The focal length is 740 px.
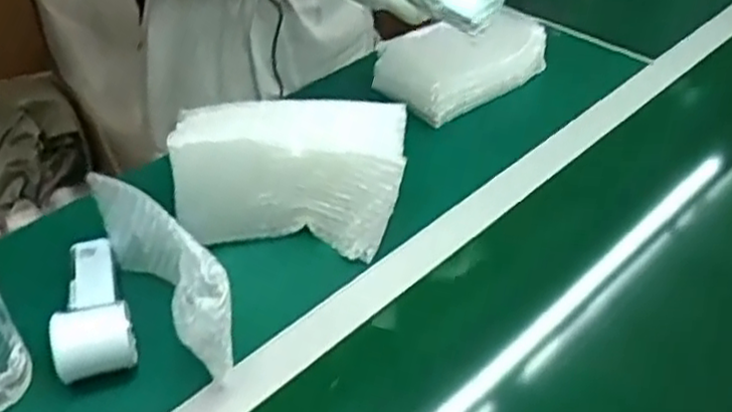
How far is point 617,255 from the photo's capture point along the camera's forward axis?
51.25 inches

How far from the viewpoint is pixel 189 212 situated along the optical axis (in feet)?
2.297

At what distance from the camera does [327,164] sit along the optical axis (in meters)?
0.677

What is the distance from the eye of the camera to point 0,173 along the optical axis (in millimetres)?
1421

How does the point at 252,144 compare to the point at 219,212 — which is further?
the point at 219,212

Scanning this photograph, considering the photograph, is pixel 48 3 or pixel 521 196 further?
pixel 48 3

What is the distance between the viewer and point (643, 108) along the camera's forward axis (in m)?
0.908

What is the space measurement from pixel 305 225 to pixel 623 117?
44.4 centimetres

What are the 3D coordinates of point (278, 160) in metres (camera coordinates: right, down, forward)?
(-0.078, -0.041, 0.660)

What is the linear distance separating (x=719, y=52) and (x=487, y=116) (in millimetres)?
376

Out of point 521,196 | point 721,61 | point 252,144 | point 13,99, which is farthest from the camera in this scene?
point 13,99

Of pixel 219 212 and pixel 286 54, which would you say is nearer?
pixel 219 212

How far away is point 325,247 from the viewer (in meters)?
0.731

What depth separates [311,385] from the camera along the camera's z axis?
0.681m

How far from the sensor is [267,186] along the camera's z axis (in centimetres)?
69.1

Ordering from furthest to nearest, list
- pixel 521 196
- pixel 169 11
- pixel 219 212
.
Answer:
pixel 169 11
pixel 521 196
pixel 219 212

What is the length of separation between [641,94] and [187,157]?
1.963 ft

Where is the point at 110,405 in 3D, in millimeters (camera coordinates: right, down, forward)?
(-211, 164, 612)

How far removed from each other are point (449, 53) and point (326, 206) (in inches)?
9.04

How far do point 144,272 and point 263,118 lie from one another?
7.30 inches

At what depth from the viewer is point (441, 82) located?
895 millimetres

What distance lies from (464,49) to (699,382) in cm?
96.1

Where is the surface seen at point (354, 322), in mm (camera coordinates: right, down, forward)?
(-10, 105, 673)
